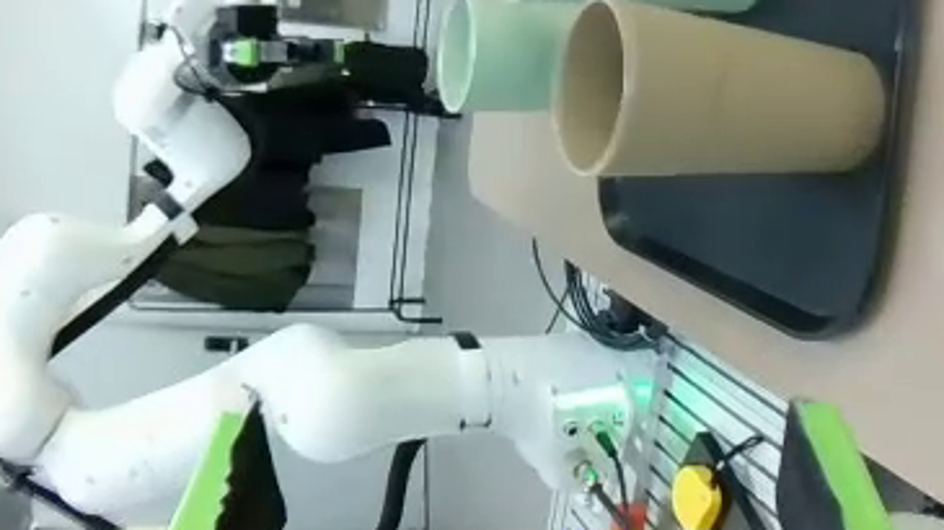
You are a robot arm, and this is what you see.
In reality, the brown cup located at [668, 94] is 7.1 cm wide.
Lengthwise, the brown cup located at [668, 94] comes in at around 16.9 cm.
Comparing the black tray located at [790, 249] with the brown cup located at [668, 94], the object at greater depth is the black tray.
